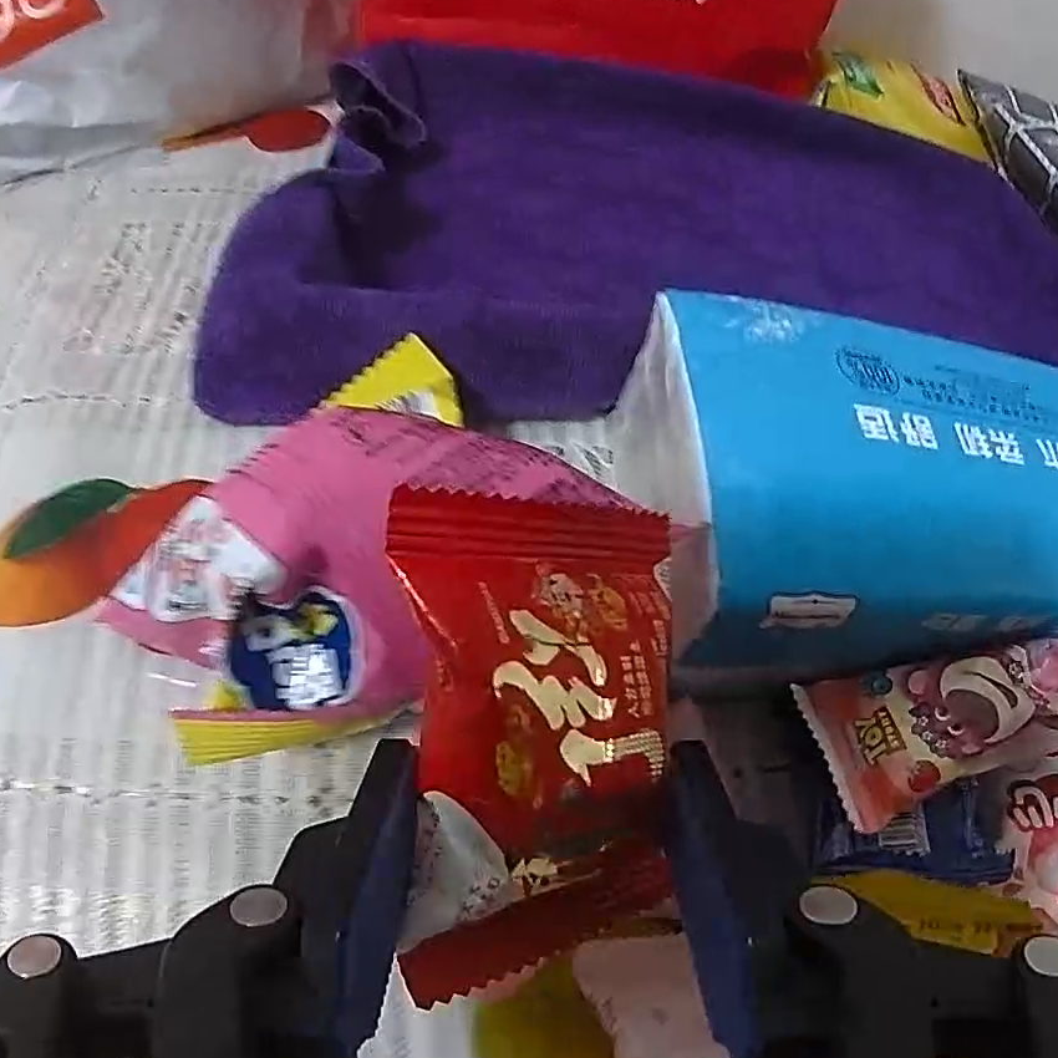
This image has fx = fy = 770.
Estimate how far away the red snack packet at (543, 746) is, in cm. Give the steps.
True span ≈ 3.5 cm
Endpoints: (421, 746), (665, 746)
Span in the image = 665 - 421 = 244 px
Depth = focal length * true span / span in the image = 770 * 3.5 / 244 = 11.0 cm
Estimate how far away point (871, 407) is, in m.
0.155
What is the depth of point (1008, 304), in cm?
29.2
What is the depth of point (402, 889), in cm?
9.6
